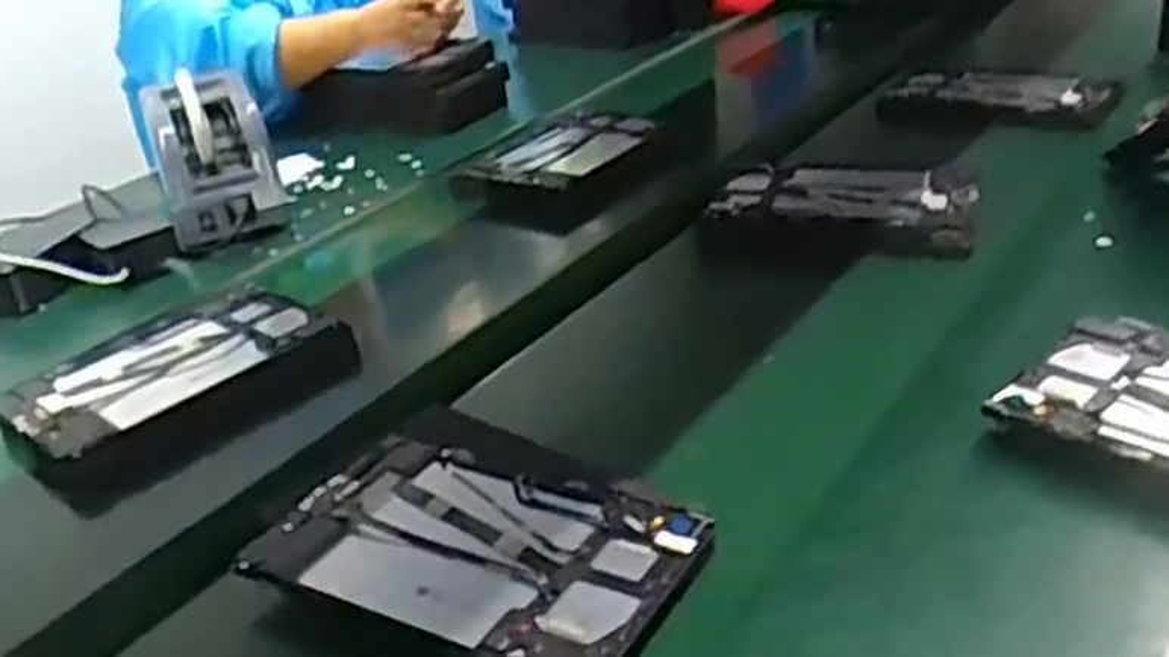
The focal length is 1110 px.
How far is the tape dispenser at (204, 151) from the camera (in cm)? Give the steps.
Edge pixels: (179, 70), (232, 241)
True size ≈ 18.9 cm
Size in pixels = √((232 − 179)² + (241 − 70)²) = 179 px
Depth = focal length × true size / size in pixels = 1110 × 18.9 / 179 = 117.2 cm
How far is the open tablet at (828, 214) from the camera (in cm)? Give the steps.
Edge pixels: (707, 204), (973, 224)
True size ≈ 25.6 cm
Size in pixels = √((973 − 707)² + (224 − 204)²) = 267 px
Depth = focal length × true size / size in pixels = 1110 × 25.6 / 267 = 106.4 cm
